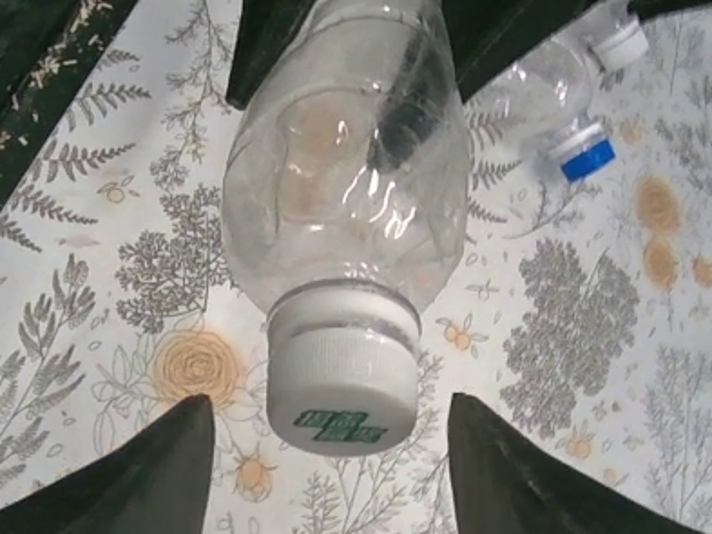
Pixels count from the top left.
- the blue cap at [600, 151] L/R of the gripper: right
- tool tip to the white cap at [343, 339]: 2.5 cm
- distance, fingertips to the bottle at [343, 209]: 4.2 cm
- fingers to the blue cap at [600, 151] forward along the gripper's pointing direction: 24.9 cm
